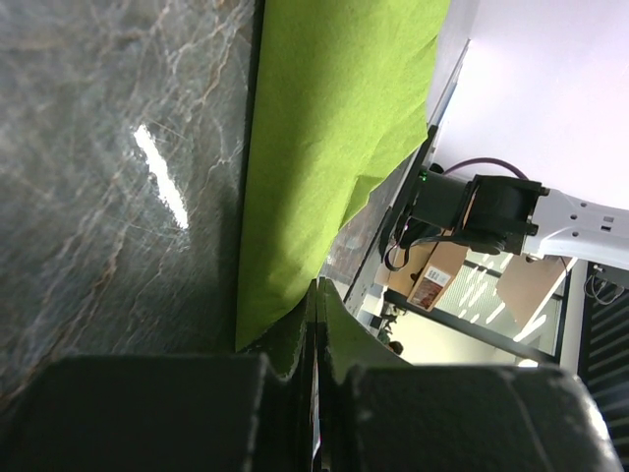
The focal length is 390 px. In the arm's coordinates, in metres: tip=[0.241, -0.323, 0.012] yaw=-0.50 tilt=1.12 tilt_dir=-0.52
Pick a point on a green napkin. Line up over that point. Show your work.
Green napkin: at (346, 71)
Where the gripper would land: (292, 276)
Error right in the picture ≈ -0.001 m
Error up in the picture ≈ 0.089 m
Picture right, in the arm's axes = (cos(yaw), sin(yaw)) = (cos(-0.50), sin(-0.50)) = (0.878, -0.479)
Picture up, in the arm's axes = (-sin(yaw), cos(yaw)) = (0.479, 0.878)
Move = error right × picture right + error up × picture up = -0.001 × (0.878, -0.479) + 0.089 × (0.479, 0.878) = (0.042, 0.079) m
Target = tip + move = (0.241, -0.323) + (0.042, 0.079) = (0.283, -0.244) m
Distance to move = √(0.042² + 0.079²) = 0.089 m
Lined up already (within 0.02 m)? 0.089 ≥ 0.02, so no
